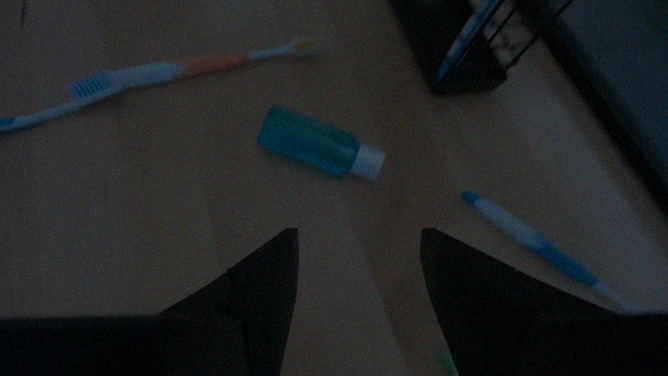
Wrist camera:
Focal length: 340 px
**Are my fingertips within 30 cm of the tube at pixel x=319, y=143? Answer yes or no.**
Yes

